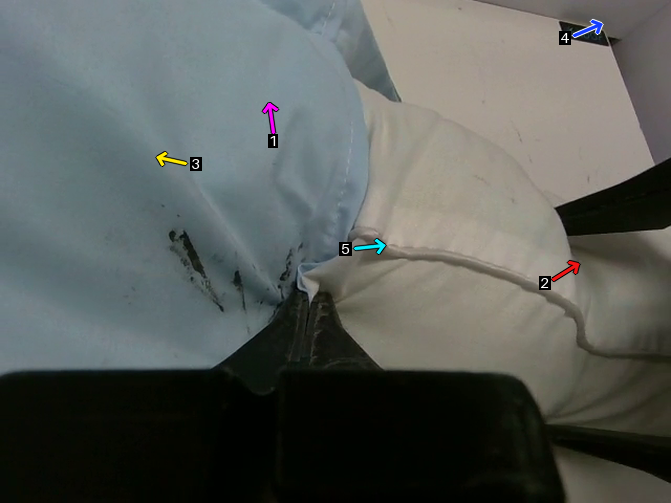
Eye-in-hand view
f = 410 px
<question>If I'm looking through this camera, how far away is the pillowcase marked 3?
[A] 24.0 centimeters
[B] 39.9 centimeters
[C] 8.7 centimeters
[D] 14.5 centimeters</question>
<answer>D</answer>
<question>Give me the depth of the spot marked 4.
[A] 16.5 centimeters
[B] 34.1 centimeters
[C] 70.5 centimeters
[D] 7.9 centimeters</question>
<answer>C</answer>
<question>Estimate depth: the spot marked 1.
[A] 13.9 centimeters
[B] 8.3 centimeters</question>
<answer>A</answer>
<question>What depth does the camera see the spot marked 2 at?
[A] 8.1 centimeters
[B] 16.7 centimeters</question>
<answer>B</answer>
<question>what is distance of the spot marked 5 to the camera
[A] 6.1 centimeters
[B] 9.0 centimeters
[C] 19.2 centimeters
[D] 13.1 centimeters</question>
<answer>D</answer>
